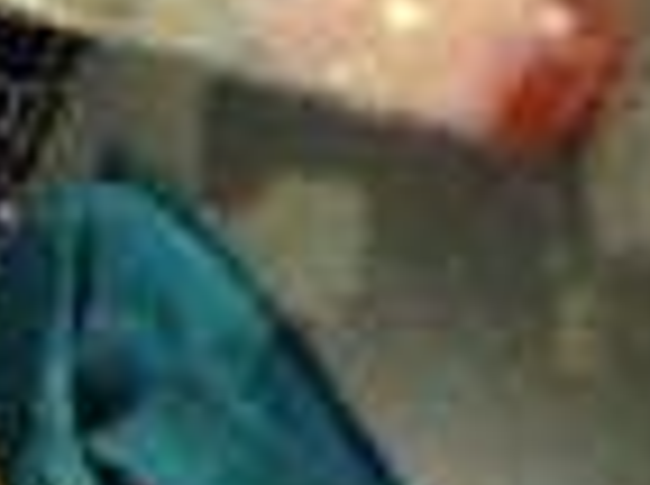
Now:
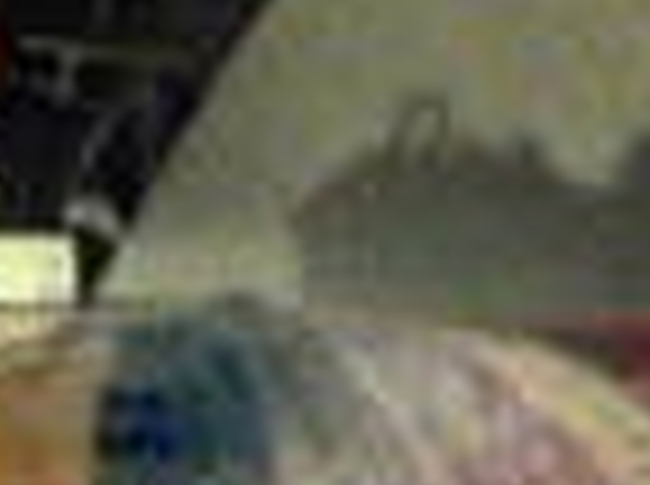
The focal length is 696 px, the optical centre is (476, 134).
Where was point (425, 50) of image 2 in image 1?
out of view
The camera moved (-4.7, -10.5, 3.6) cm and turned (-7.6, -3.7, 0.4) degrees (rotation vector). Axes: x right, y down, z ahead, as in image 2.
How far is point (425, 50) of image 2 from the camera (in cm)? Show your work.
In image 1: out of view, so can't triangulate
Estimated depth ≈ 22.7 cm
